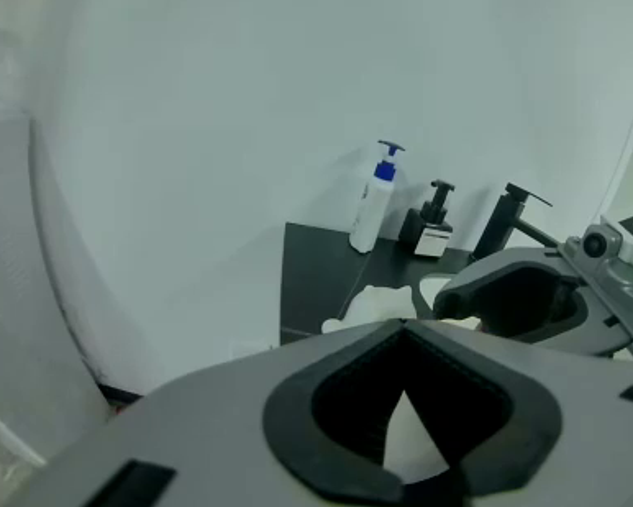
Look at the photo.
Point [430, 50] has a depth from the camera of 10.9 in.
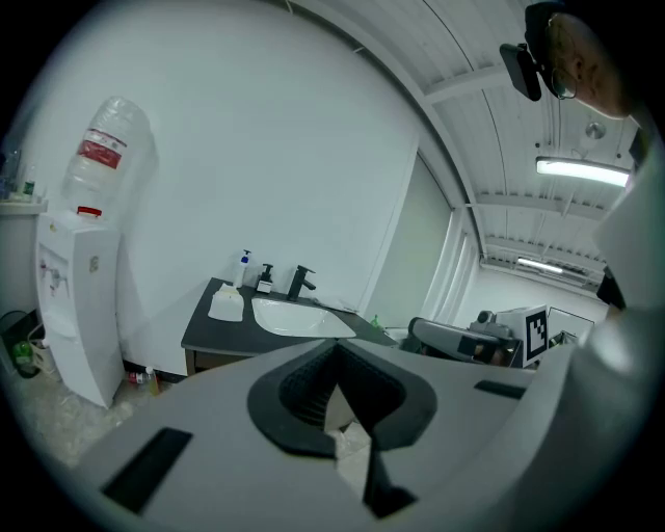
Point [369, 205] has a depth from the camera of 40.4 in.
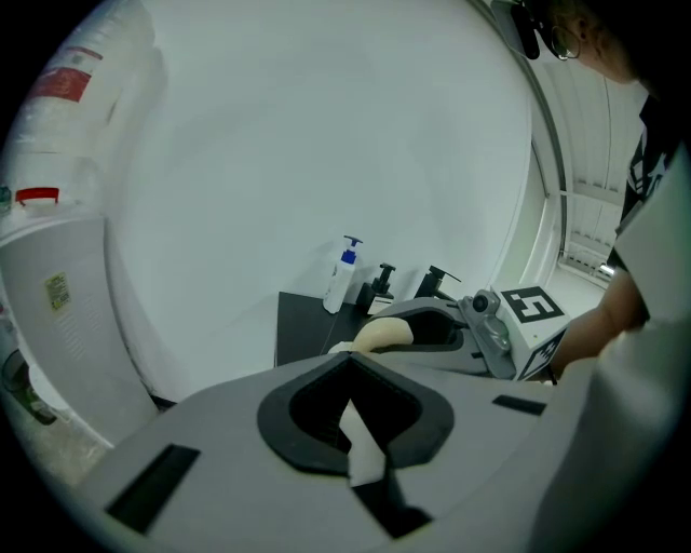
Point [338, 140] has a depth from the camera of 11.8 in.
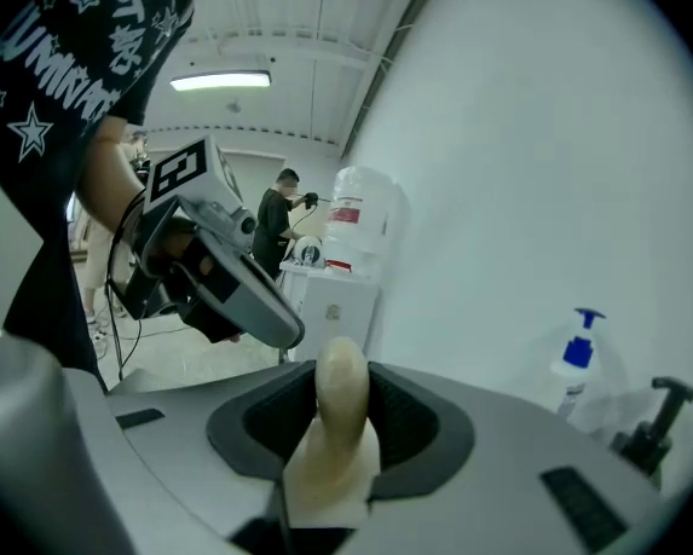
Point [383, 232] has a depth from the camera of 28.2 in.
